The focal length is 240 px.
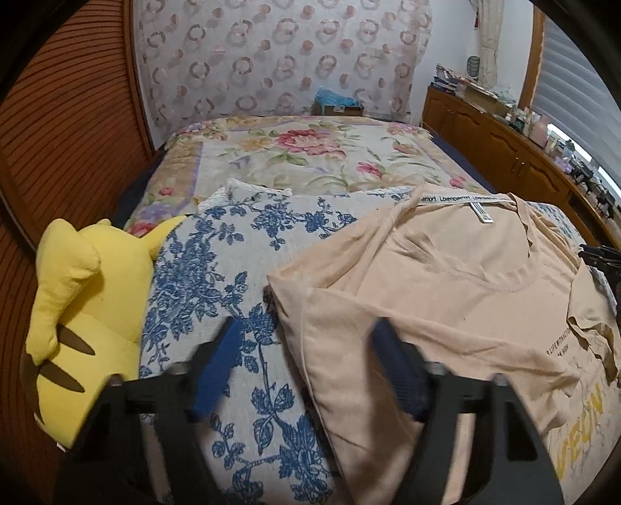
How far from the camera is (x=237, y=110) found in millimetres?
1520

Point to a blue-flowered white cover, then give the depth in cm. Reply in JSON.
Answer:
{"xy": [217, 272], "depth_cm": 15.0}

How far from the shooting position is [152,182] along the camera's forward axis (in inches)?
23.30

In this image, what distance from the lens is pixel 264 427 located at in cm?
9.3

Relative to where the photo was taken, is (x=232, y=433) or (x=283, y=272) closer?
(x=232, y=433)

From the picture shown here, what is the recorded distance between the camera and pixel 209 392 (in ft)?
0.23

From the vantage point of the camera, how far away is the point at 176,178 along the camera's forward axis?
619 mm

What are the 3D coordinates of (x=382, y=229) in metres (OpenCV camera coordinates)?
(0.054, -0.021, 0.168)

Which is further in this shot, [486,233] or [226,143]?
[226,143]

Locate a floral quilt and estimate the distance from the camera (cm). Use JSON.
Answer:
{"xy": [303, 159], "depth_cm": 79.9}

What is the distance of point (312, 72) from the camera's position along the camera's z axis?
1.40 m

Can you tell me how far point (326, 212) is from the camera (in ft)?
0.63

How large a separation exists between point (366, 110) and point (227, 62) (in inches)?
45.88

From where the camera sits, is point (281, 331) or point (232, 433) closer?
point (232, 433)

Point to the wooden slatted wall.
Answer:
(70, 136)

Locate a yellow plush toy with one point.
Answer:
(82, 311)

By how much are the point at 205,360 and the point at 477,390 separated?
0.10 m

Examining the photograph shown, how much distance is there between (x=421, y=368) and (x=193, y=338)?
116mm

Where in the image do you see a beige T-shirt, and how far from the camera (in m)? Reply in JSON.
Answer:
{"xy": [446, 311], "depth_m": 0.134}

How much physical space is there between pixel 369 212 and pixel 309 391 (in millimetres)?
150

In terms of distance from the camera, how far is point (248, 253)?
0.16 m

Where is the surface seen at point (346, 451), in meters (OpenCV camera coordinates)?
(0.017, 0.084, 0.078)
